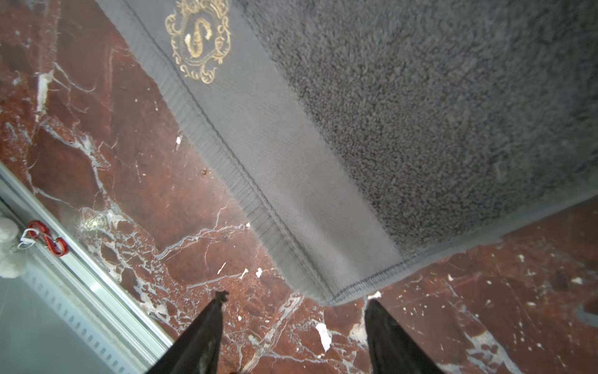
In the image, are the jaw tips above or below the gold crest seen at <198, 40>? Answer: Below
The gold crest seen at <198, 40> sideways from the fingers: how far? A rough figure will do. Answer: Left by 6 cm
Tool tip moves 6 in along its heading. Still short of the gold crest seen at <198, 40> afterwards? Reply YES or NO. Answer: NO
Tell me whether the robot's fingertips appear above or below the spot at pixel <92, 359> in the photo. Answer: Above
